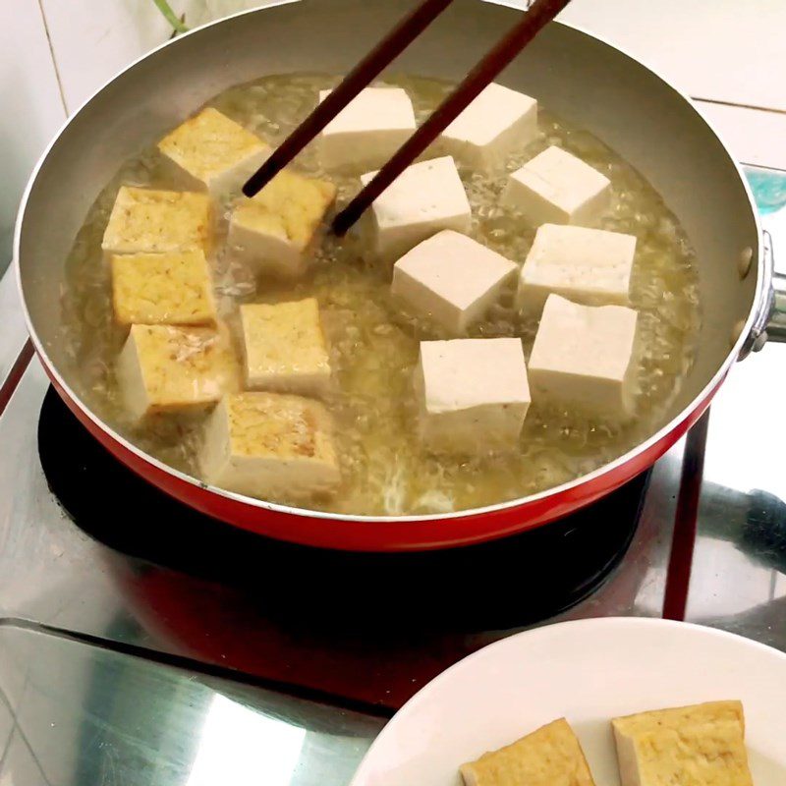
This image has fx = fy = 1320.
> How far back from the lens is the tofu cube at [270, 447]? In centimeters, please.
46.0 centimeters.
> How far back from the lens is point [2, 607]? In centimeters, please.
49.2 centimeters.
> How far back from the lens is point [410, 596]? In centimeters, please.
49.3 centimeters.
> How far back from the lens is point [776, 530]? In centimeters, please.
52.9 centimeters.
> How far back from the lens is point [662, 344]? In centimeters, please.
53.1 centimeters.
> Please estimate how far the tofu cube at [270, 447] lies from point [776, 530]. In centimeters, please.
21.1 centimeters.
